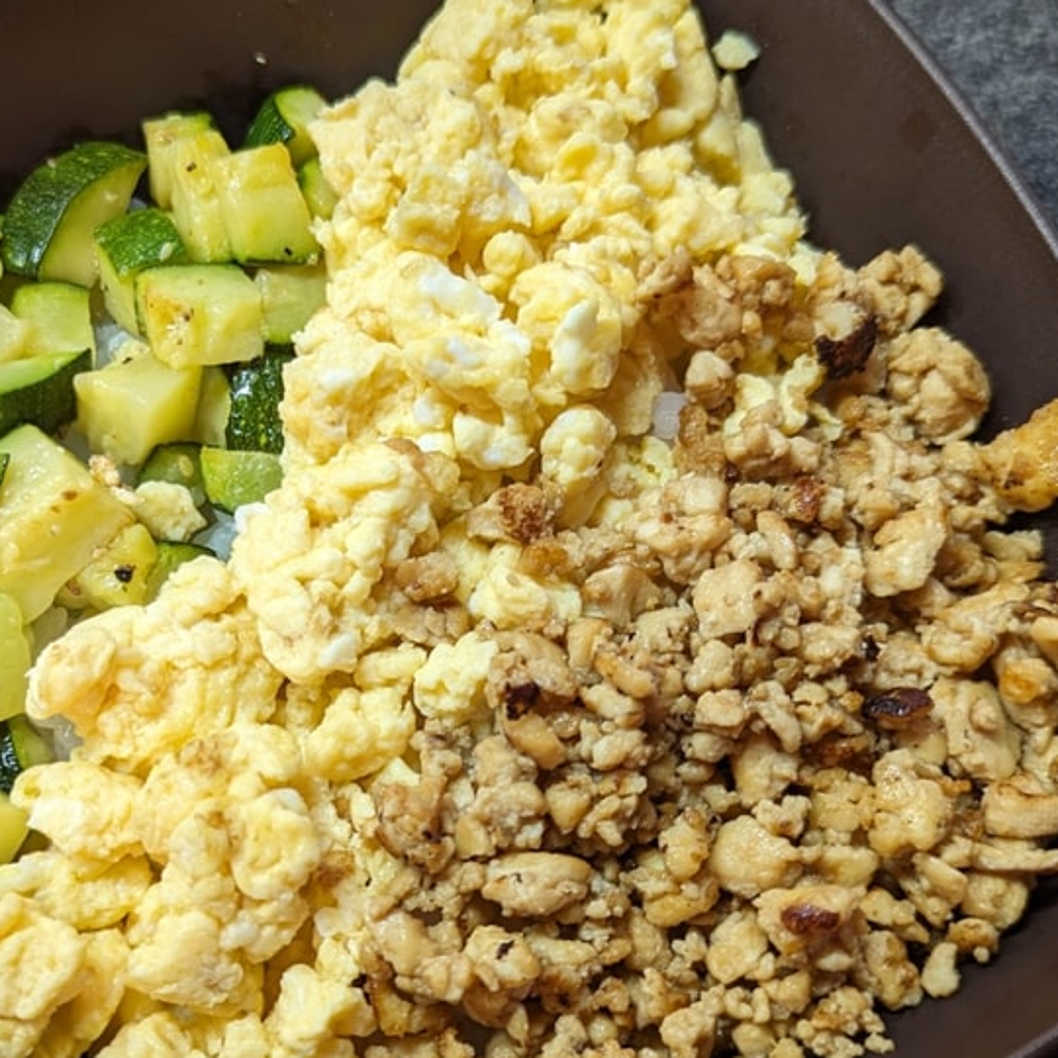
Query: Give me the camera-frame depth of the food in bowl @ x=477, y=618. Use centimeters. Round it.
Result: 22 cm from the camera.
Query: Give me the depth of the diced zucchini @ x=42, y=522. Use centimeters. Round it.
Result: 22 cm from the camera.
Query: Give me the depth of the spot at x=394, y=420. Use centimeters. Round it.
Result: 22 cm from the camera.
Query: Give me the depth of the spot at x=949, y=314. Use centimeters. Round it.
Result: 23 cm from the camera.
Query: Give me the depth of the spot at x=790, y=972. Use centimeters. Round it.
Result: 21 cm from the camera.
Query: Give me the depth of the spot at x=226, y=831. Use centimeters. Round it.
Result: 20 cm from the camera.
